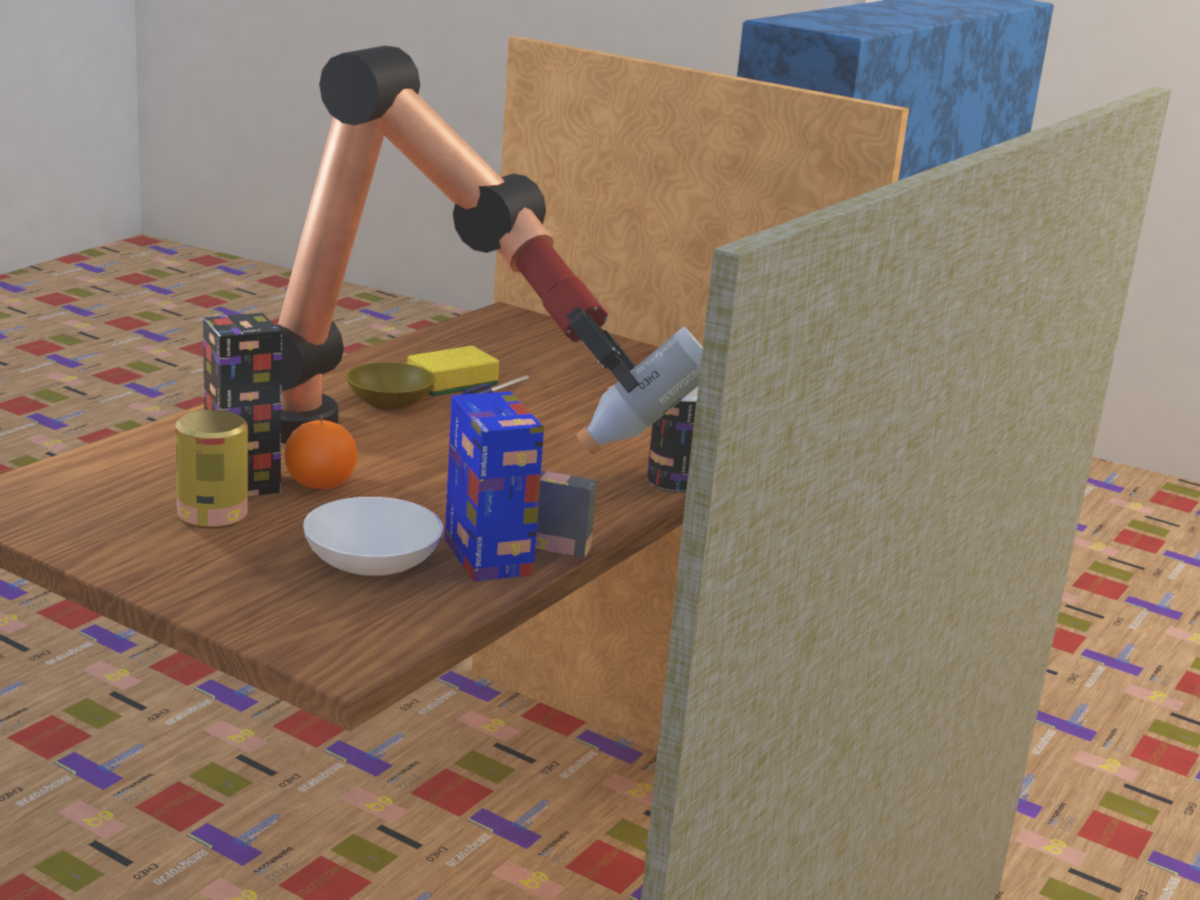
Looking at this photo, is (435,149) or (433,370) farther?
(433,370)

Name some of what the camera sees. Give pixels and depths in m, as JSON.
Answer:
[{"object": "bowl", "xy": [390, 383], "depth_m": 2.130}]

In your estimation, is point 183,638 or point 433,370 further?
point 433,370

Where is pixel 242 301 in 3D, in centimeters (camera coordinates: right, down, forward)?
(-101.7, -42.2, 458.6)

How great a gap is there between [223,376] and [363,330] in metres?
2.734

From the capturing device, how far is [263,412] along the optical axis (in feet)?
5.792

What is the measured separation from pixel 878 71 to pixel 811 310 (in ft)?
4.627

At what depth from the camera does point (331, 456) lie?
70.51 inches

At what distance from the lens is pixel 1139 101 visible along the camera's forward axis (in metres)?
1.807

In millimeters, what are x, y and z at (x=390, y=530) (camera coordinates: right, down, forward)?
(-223, 86, 1718)

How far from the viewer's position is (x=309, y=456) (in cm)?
178.7

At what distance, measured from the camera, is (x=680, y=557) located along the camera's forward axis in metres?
1.163

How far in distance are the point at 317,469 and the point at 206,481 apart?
14.1cm

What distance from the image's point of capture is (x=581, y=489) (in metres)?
1.694

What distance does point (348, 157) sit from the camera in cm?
179.6

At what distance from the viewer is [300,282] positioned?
1.877 metres

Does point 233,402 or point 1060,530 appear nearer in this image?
point 233,402

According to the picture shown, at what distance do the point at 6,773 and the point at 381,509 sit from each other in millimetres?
1045
